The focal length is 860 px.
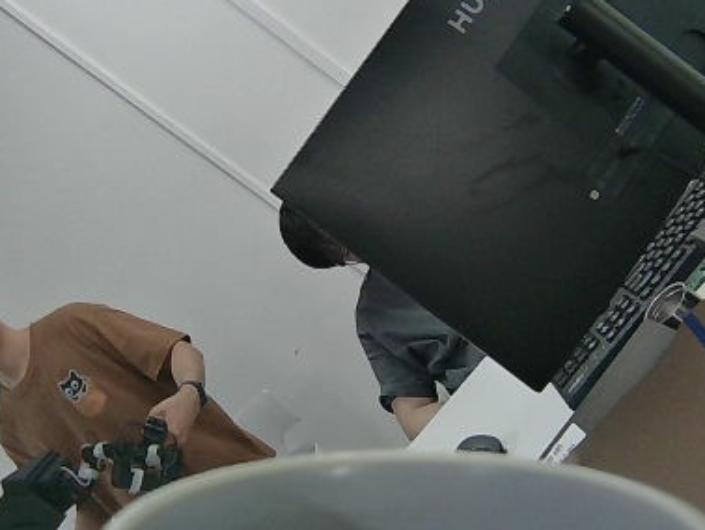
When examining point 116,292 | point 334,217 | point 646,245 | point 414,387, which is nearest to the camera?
point 334,217

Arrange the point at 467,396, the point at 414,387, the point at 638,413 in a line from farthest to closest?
the point at 414,387, the point at 467,396, the point at 638,413

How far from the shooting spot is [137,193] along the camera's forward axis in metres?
2.71

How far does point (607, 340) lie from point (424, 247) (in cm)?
37.8

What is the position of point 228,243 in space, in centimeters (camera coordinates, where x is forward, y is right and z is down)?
(273.6, -39.5, -6.8)

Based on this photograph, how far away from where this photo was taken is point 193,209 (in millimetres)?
2714

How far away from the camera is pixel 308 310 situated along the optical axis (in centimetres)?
277.5

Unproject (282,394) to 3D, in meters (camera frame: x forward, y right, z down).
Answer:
(2.859, -0.234, 0.433)

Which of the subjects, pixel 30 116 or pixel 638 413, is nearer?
pixel 638 413

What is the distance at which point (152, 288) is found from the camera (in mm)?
2790

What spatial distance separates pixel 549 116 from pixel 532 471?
686 millimetres

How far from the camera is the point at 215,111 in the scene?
8.632 ft

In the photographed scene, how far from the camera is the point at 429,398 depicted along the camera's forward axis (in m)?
1.79

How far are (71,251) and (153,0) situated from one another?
0.83 m

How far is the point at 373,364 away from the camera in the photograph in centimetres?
185.1

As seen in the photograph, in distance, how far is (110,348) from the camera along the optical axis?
6.570 feet

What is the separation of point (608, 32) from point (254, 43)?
77.40 inches

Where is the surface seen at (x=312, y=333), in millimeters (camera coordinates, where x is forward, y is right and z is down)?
(2793, -131, 222)

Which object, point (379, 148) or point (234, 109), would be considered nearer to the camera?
point (379, 148)

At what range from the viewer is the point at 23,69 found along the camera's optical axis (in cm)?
263.7

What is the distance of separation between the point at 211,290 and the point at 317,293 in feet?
1.14

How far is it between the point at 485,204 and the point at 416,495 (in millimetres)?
648

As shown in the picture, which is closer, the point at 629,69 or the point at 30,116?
the point at 629,69
